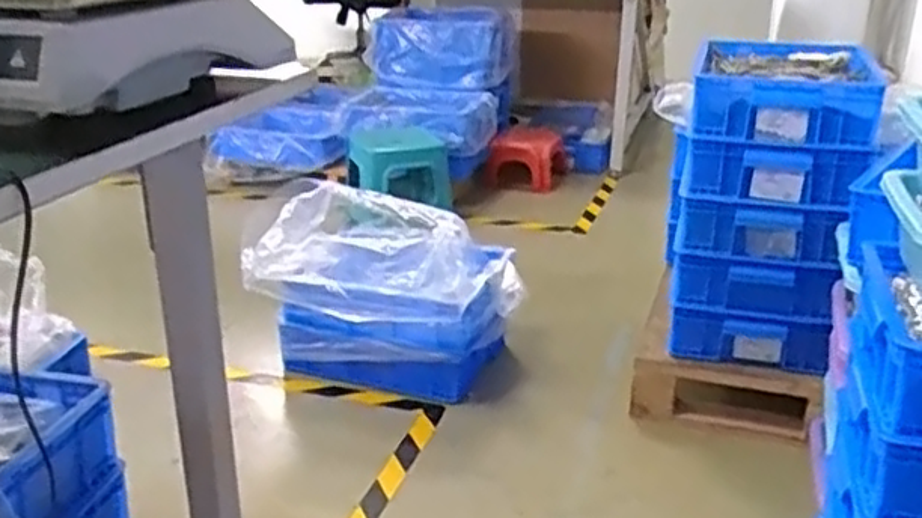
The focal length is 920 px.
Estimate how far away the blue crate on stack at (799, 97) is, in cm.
166.7
